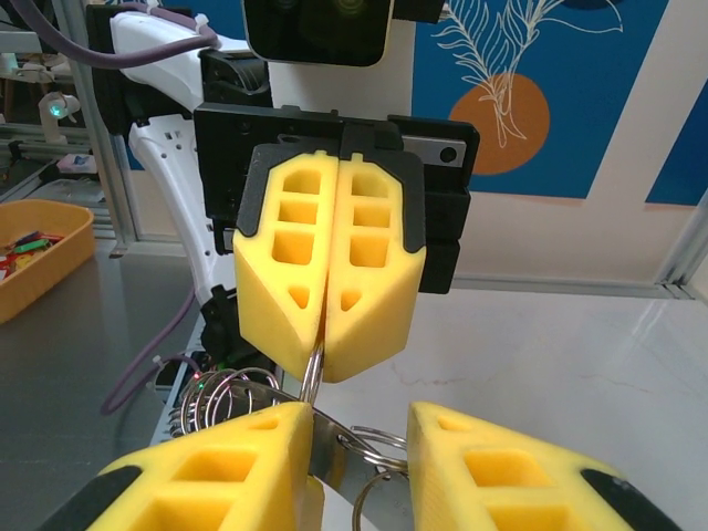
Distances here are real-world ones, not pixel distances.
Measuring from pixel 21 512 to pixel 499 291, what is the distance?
665 millimetres

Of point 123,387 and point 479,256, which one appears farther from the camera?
point 479,256

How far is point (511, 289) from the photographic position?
789 millimetres

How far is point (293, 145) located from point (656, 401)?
63.1 centimetres

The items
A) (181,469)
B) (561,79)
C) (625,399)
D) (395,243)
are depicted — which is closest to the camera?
(181,469)

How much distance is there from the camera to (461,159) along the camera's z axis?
16.3 cm

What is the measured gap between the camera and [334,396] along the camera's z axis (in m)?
0.52

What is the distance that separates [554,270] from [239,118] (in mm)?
825

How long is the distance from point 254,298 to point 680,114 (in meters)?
0.81

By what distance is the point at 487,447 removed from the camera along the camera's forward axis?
70 mm

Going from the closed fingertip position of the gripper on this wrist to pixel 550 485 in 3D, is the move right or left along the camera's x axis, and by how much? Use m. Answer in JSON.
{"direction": "right", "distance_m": 0.026}

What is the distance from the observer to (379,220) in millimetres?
121

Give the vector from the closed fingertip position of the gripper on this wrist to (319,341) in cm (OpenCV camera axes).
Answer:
(-0.9, -1.6, 0.5)

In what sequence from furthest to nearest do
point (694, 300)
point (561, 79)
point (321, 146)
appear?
point (694, 300)
point (561, 79)
point (321, 146)

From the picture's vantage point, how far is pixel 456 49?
60.5 cm

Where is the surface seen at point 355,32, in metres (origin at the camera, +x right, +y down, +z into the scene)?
(0.001, -0.072, 0.133)

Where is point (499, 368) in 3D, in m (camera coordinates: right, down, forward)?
(0.199, 0.139, 0.584)

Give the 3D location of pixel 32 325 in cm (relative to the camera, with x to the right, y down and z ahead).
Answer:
(-42.4, 8.0, 57.2)

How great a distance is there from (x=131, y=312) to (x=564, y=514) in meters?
0.65

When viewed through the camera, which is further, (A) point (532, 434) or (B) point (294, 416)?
(A) point (532, 434)

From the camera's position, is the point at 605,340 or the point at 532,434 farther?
the point at 605,340

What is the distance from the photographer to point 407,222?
0.12 meters

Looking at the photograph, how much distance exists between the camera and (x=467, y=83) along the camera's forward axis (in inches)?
24.89

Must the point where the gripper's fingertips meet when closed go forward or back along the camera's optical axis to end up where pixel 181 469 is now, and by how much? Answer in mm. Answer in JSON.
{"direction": "back", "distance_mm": 29}

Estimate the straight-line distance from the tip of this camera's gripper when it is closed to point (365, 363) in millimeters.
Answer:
19

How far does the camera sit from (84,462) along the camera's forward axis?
16.93 inches

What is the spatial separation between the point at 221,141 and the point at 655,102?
2.457 ft
